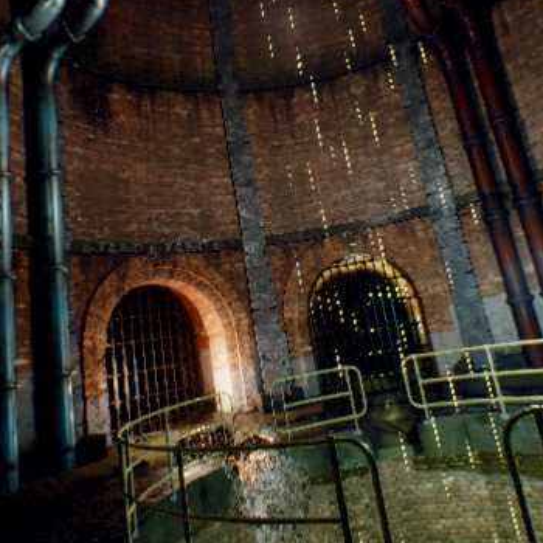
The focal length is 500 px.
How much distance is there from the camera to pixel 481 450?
32.7 feet

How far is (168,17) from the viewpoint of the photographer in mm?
14462

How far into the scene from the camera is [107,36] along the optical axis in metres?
13.4

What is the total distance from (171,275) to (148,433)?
4.96 m

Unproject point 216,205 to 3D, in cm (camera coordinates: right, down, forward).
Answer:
(-160, -198, 1430)

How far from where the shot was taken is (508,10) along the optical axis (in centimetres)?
1224

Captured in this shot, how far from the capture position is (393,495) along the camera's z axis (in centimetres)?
1073

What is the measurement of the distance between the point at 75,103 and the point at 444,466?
39.2 ft

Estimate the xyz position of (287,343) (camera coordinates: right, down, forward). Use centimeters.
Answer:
(45, 191, 1415)

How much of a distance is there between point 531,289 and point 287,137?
796 cm

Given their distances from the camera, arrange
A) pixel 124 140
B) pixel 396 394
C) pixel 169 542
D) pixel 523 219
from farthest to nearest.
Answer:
pixel 396 394, pixel 124 140, pixel 523 219, pixel 169 542

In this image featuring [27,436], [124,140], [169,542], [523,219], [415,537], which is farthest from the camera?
[124,140]

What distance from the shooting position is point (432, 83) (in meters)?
13.8

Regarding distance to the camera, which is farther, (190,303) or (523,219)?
(190,303)

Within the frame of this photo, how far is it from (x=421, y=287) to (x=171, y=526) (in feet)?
29.1

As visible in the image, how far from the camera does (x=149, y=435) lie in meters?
15.0

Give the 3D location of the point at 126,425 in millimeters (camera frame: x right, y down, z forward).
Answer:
(-1902, 1973, 6833)

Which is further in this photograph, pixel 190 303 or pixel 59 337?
pixel 190 303

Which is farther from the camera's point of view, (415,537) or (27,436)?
(415,537)

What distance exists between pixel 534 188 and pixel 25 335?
1215cm

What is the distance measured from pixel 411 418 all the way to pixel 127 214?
849 centimetres

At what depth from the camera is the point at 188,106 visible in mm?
14568

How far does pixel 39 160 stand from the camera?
10.8 m
